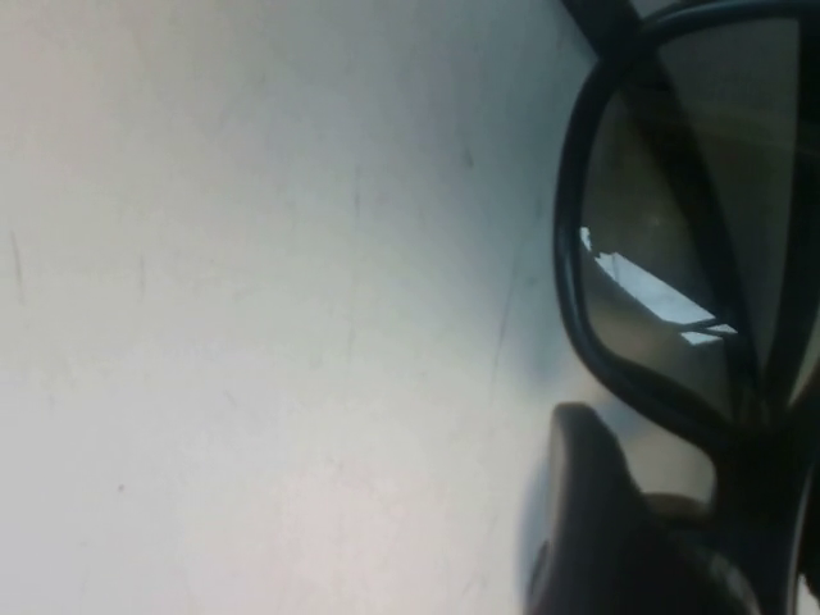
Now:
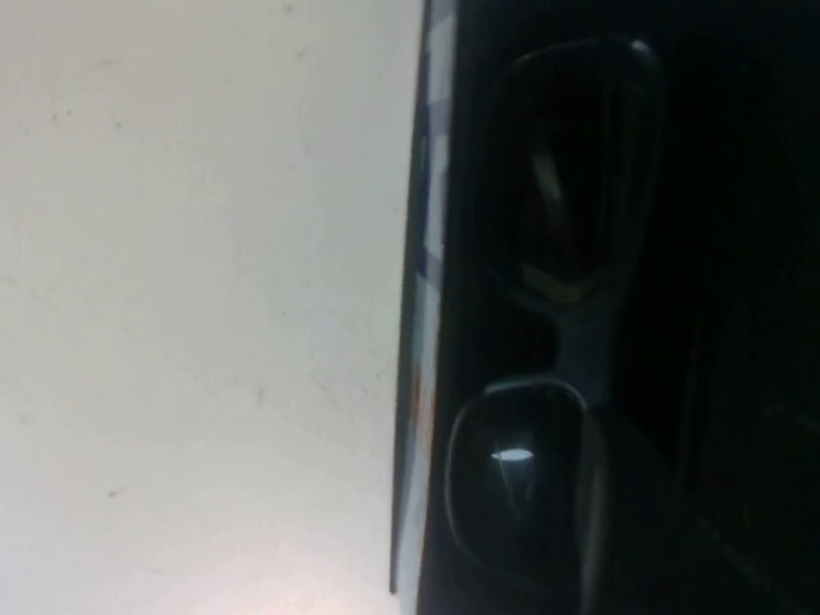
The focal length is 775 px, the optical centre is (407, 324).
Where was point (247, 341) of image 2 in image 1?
out of view
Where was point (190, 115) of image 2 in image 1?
out of view
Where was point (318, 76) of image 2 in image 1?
out of view
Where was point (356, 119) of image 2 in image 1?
out of view
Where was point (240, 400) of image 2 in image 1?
out of view
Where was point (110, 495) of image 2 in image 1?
out of view
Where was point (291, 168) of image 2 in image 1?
out of view
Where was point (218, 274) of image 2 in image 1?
out of view
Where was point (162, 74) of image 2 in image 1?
out of view
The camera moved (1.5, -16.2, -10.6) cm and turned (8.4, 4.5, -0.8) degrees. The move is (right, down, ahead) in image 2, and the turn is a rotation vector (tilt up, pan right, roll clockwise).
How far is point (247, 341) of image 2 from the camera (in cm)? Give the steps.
Same point in image 1: out of view, so can't triangulate
Depth by eye ≈ 19.7 cm
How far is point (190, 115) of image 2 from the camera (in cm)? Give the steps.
Same point in image 1: out of view, so can't triangulate
Depth by eye ≈ 18.1 cm
